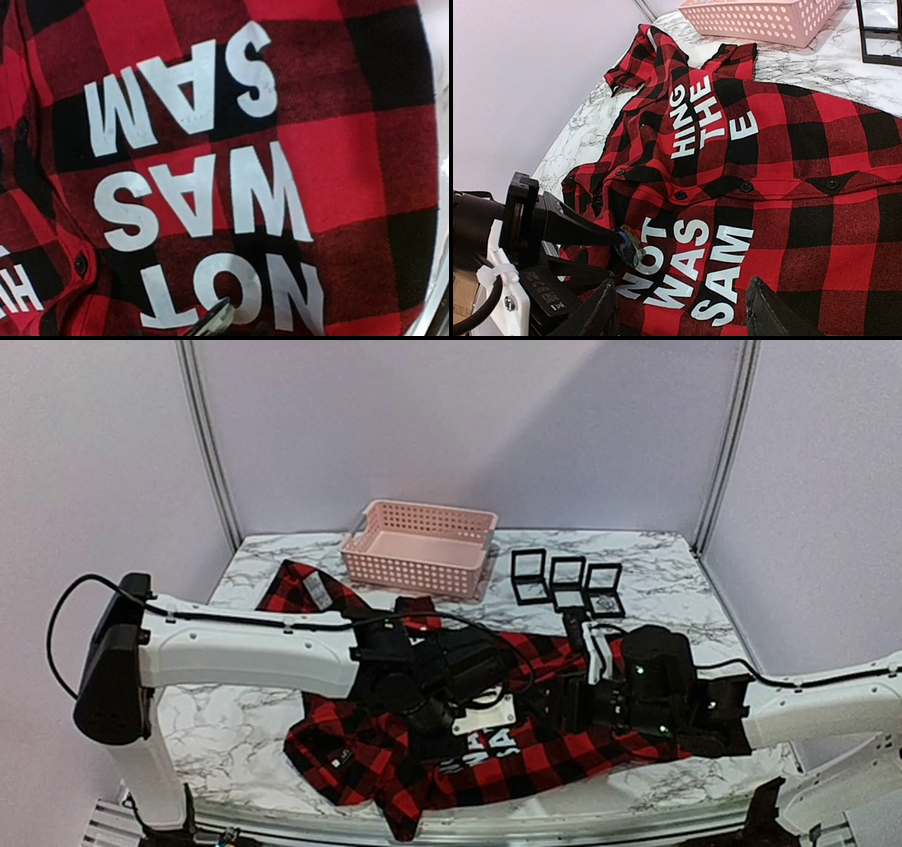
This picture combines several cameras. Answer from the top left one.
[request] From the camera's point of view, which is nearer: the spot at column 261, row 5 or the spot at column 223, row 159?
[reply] spot at column 261, row 5
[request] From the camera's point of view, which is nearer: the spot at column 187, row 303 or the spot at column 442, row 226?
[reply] spot at column 442, row 226
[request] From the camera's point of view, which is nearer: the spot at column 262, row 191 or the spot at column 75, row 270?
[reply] spot at column 262, row 191
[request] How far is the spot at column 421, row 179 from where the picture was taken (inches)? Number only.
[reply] 4
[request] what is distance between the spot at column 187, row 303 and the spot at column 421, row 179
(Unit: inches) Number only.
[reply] 5
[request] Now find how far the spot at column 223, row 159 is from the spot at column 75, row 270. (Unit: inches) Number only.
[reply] 4
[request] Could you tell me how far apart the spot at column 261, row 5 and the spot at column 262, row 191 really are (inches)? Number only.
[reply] 3
